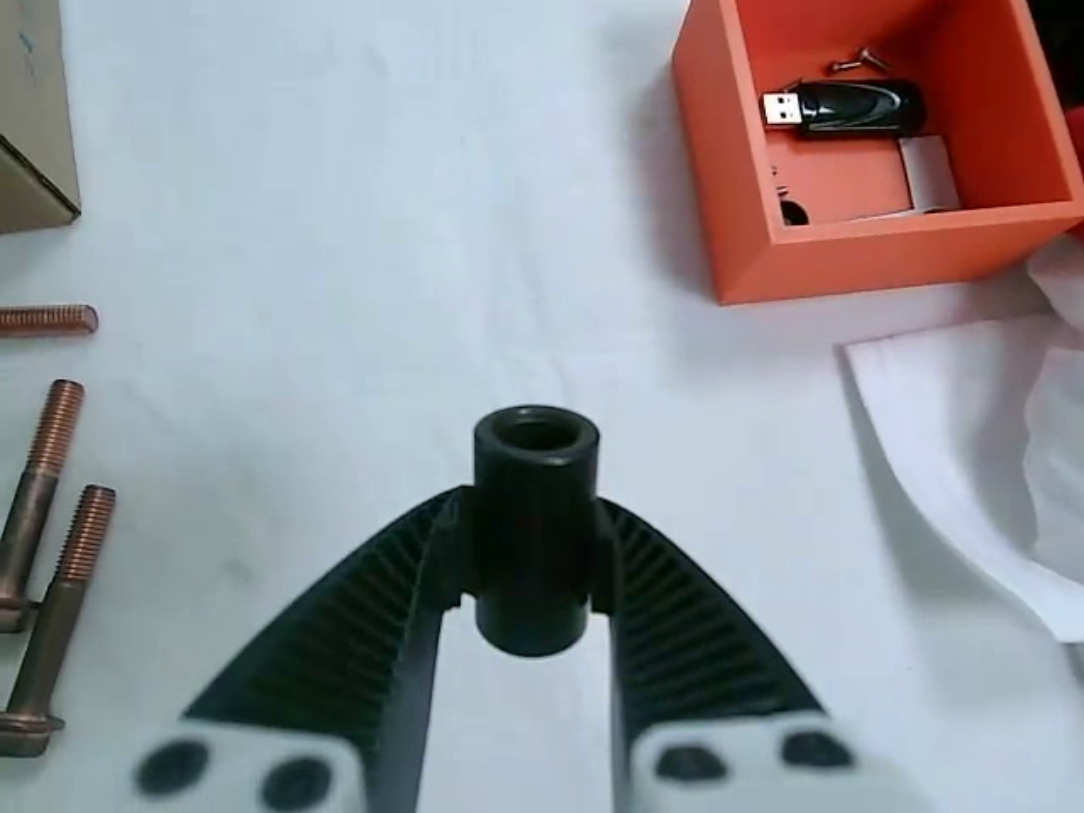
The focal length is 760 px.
To pick up the upright black sleeve, how wide is it across, in centimetres? Number only. 2.3
Please tell me the depth of the USB stick as seen from the camera. (Unit: centimetres) Number only. 27.1
What depth does the camera see the upright black sleeve at, in centimetres? Number only. 11.9
From end to end, how long is the upright black sleeve, in centimetres? Number only. 4.4
